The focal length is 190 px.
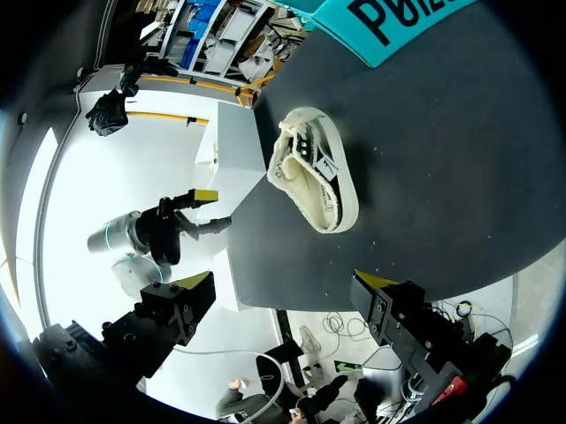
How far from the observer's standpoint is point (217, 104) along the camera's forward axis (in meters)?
0.526

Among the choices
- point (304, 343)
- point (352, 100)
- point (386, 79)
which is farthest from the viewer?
point (304, 343)

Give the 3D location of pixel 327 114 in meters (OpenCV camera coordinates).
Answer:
(0.087, -0.191, 0.332)

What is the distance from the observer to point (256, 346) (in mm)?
1393

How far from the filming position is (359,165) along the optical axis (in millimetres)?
280

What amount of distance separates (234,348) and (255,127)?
5.599ft

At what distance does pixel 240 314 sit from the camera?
144.7 centimetres

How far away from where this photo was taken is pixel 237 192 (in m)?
0.582

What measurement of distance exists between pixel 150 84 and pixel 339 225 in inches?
96.38

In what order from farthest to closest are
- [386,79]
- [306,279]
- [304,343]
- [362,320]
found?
[304,343], [362,320], [306,279], [386,79]

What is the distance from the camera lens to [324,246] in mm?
342

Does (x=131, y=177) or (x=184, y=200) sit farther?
(x=131, y=177)

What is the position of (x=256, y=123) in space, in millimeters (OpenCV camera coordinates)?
(-93, -296, 583)

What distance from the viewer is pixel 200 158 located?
0.780 m

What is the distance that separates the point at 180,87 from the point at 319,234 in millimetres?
2322

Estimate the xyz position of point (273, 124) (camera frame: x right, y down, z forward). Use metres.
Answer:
(-0.030, -0.247, 0.496)

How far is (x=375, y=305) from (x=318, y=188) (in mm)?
254

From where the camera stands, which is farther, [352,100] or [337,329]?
[337,329]

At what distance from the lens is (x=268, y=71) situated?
1.902 meters

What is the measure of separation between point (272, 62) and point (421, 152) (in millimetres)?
2237

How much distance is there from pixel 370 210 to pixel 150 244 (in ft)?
1.222

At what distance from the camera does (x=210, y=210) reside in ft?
2.148

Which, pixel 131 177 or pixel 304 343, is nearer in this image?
pixel 131 177
